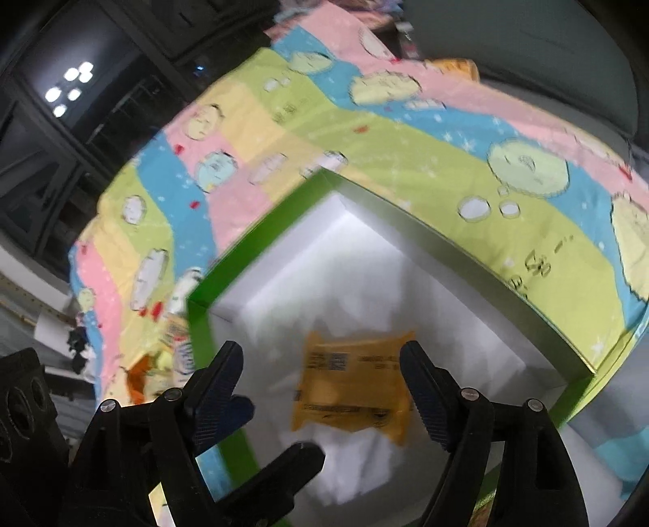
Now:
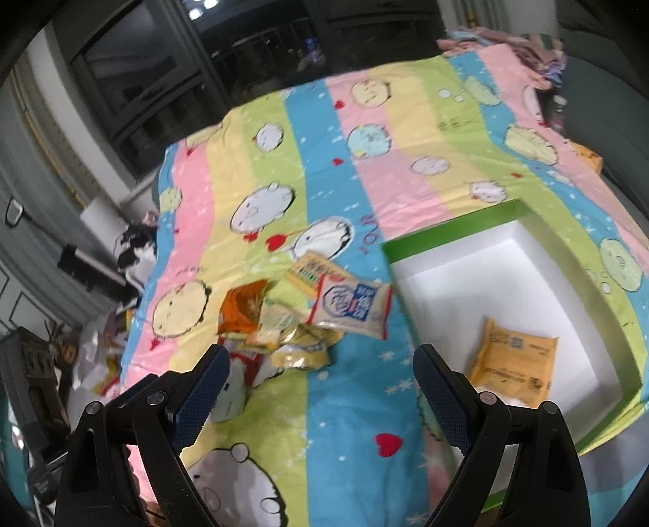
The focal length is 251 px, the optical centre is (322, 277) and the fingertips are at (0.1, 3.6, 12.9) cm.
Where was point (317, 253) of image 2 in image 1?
[172, 313]
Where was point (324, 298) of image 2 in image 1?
[175, 360]
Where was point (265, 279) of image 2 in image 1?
[148, 353]
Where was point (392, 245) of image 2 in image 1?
[202, 288]
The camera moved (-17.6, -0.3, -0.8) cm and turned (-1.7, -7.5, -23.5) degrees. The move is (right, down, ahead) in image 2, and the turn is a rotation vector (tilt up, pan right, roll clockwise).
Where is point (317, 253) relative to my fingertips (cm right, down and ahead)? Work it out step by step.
Same point in image 1: (172, 313)
Lens distortion: too large to triangulate
Depth by eye ≈ 36.9 cm
Right of the camera = (x − centre x) × depth / focal length = (317 − 322) × 36.9 / 251 = -0.7 cm
Down from the camera = (y − centre y) × depth / focal length = (253 − 277) × 36.9 / 251 = -3.5 cm
From the fingertips = (right, down, depth) − fingertips = (-0.7, -3.5, 36.9) − (0.1, 3.6, 12.9) = (-0.8, -7.1, 24.0) cm
Between the fingers? no
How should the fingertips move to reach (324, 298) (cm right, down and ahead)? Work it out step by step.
Same point in image 1: (175, 360)
Lens distortion: too large to triangulate
Depth by eye ≈ 29.8 cm
Right of the camera = (x − centre x) × depth / focal length = (324 − 322) × 29.8 / 251 = 0.2 cm
Down from the camera = (y − centre y) × depth / focal length = (298 − 277) × 29.8 / 251 = 2.5 cm
From the fingertips = (right, down, depth) − fingertips = (0.2, 2.5, 29.8) − (0.1, 3.6, 12.9) = (0.1, -1.1, 16.9) cm
Between the fingers? no
